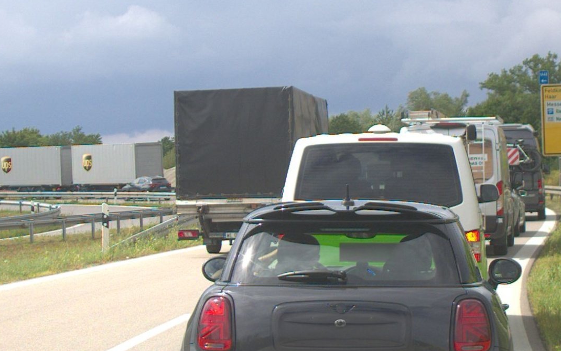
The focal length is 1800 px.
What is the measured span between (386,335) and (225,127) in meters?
25.6

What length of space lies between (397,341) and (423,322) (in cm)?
22

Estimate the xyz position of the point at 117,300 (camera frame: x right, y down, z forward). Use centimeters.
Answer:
(-208, 159, 2289)

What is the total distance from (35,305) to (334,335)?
13.8 m

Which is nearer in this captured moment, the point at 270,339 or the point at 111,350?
the point at 270,339

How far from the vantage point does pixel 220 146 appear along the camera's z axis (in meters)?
34.2

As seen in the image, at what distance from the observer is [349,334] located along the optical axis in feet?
29.0

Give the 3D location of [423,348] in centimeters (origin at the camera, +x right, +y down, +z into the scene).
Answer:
(69, 82, 866)

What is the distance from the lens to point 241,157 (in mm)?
34194

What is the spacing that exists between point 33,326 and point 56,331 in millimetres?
722

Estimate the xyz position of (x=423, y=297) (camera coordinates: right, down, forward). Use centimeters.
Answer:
(69, 59, 874)

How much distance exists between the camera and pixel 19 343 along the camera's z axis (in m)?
17.0

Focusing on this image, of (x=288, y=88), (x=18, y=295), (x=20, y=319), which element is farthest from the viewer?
(x=288, y=88)

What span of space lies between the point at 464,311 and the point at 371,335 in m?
0.47

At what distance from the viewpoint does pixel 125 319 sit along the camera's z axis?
19709 mm

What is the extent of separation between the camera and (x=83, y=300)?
907 inches

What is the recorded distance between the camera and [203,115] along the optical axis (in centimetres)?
3434

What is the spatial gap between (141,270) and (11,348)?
13549 millimetres

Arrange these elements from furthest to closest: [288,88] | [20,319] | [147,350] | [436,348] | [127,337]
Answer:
[288,88], [20,319], [127,337], [147,350], [436,348]

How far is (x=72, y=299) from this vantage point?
906 inches

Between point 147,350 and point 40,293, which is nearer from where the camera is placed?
point 147,350

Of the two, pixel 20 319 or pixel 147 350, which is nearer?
pixel 147 350

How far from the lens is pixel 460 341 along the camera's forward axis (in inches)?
345
